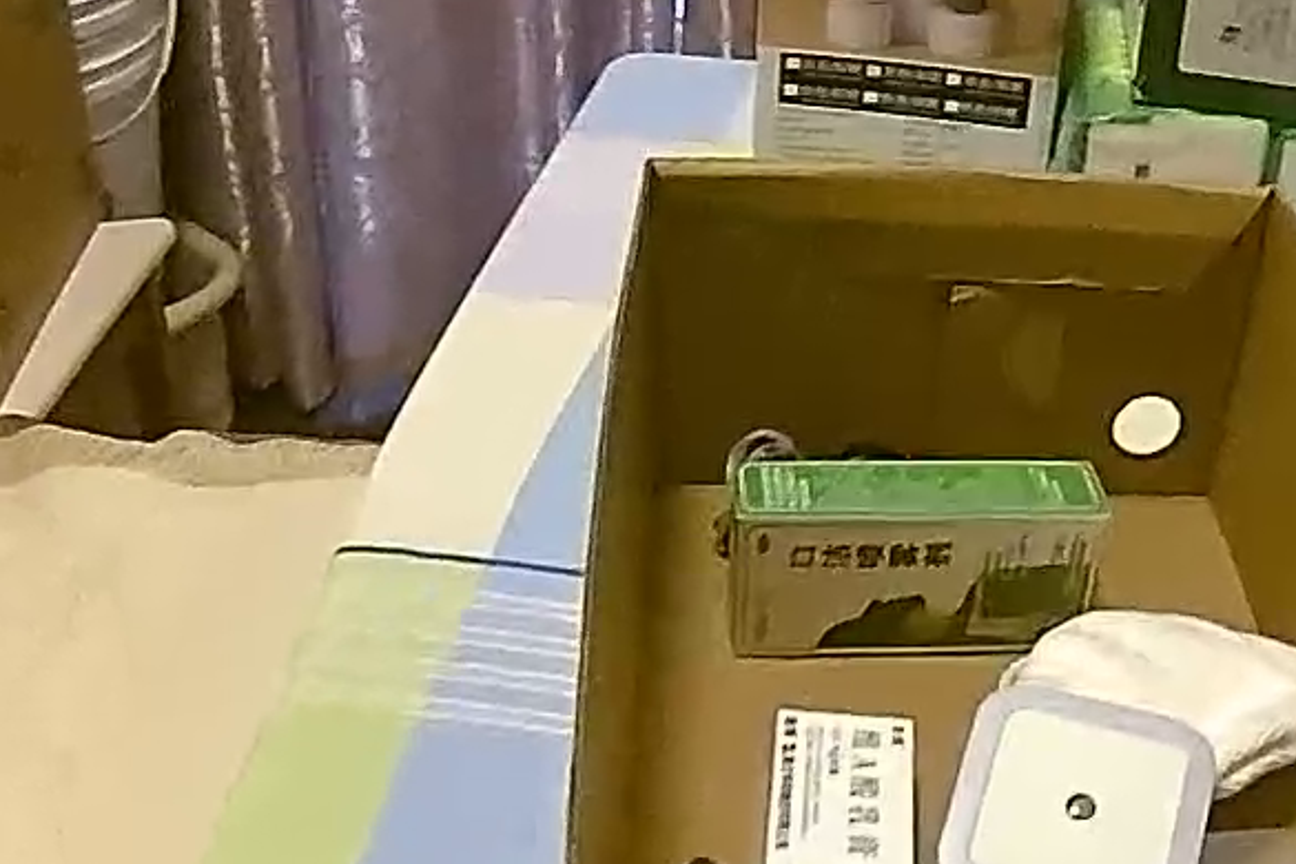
The direct distance between the green box at (845,557) and the white cloth at (1212,676) works out to 12cm.
The physical length of the green box at (845,557) comes to roughly 12cm.
The green box at (845,557) is approximately 6cm in width.
As far as I can tell, the green box at (845,557) is 51cm from the camera.
